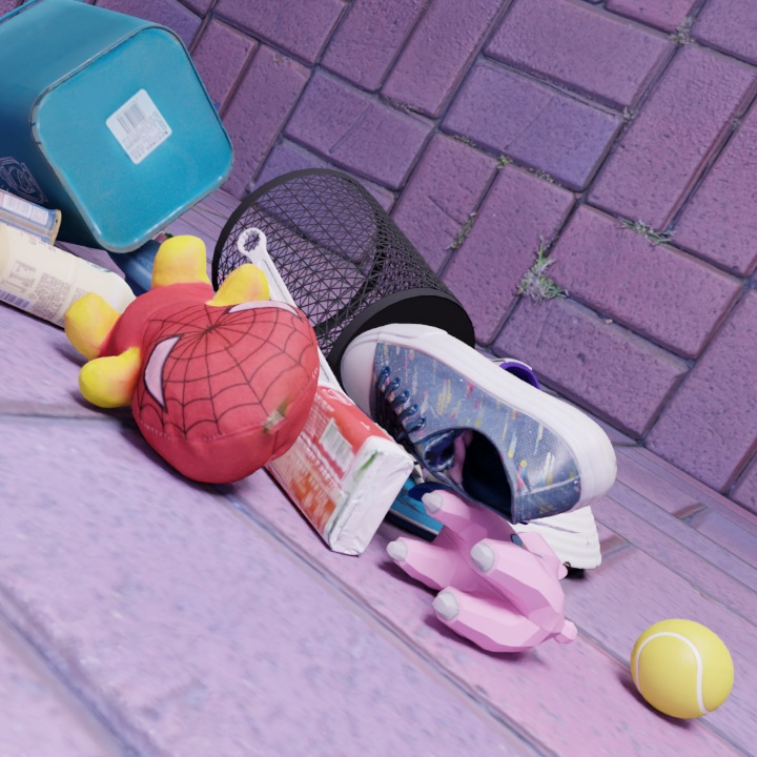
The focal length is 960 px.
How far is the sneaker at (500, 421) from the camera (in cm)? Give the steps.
Edge pixels: (348, 344), (603, 495)
True span parallel to the image plane ≈ 20.0 cm
Span in the image = √((603 - 348)² + (495 - 344)²) = 296 px
Distance from the camera = focal length × true span / span in the image = 960 × 20.0 / 296 = 64.9 cm
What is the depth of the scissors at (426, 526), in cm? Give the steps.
Edge pixels: (401, 489), (578, 530)
True span parallel to the image plane ≈ 13.1 cm
Span in the image = √((578 - 401)² + (530 - 489)²) = 182 px
Distance from the camera = focal length × true span / span in the image = 960 × 13.1 / 182 = 69.1 cm
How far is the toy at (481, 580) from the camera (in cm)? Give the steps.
Edge pixels: (394, 540), (569, 643)
True span parallel to the image plane ≈ 13.6 cm
Span in the image = √((569 - 394)² + (643 - 540)²) = 203 px
Distance from the camera = focal length × true span / span in the image = 960 × 13.6 / 203 = 64.3 cm
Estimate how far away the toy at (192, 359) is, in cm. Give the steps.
Edge pixels: (84, 295), (258, 470)
True span parallel to the image plane ≈ 16.4 cm
Span in the image = √((258 - 84)² + (470 - 295)²) = 247 px
Distance from the camera = focal length × true span / span in the image = 960 × 16.4 / 247 = 63.7 cm
